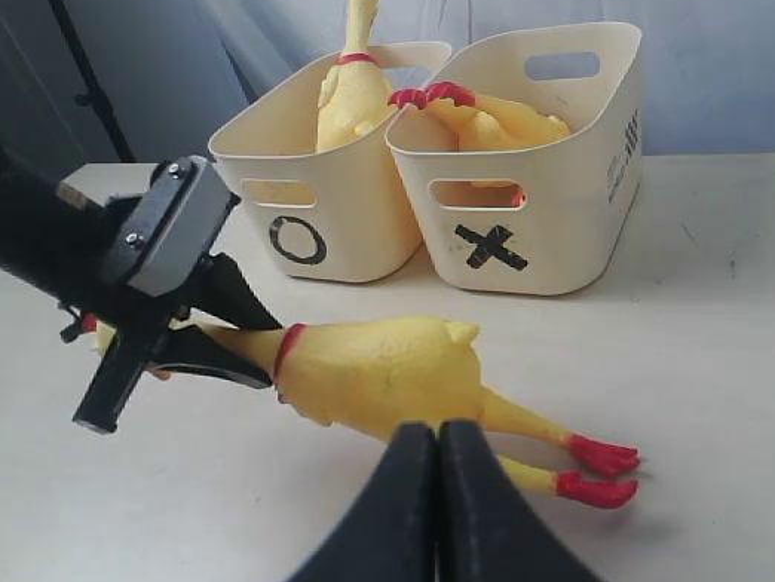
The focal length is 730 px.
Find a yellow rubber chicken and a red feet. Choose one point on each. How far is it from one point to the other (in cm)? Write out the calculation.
Yellow rubber chicken: pixel (355, 88), depth ≈ 65.4 cm
Red feet: pixel (603, 495), depth ≈ 41.8 cm
Difference in the image plane ≈ 33.8 cm
Depth difference = 65.4 - 41.8 = 23.6 cm
Distance = sqrt(difference in the image plane^2 + depth difference^2) = sqrt(33.8^2 + 23.6^2) = 41.2 cm
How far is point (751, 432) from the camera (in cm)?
45.3
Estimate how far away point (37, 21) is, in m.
1.554
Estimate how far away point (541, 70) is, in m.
0.748
